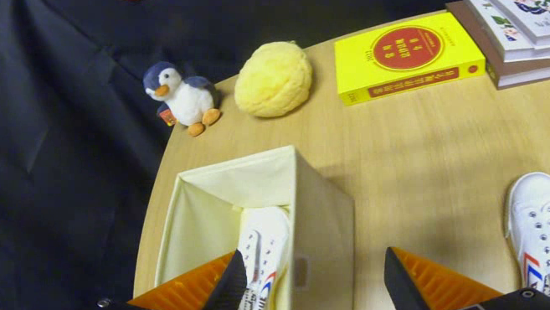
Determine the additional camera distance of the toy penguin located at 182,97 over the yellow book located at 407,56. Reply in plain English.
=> The toy penguin located at 182,97 sits 23.0 centimetres further back.
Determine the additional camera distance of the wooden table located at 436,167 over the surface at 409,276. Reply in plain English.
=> The wooden table located at 436,167 sits 23.6 centimetres further back.
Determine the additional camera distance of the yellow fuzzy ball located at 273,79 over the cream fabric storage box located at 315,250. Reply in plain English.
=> The yellow fuzzy ball located at 273,79 sits 24.0 centimetres further back.
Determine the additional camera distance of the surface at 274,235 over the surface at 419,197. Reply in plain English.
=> The surface at 274,235 sits 5.3 centimetres further back.
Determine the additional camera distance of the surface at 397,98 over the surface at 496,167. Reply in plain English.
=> The surface at 397,98 sits 15.6 centimetres further back.
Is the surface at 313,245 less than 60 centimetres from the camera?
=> Yep.
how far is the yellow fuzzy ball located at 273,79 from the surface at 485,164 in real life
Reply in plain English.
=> About 39.3 centimetres, straight-line.
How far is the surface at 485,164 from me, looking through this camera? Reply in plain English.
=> Estimated at 29.4 centimetres.
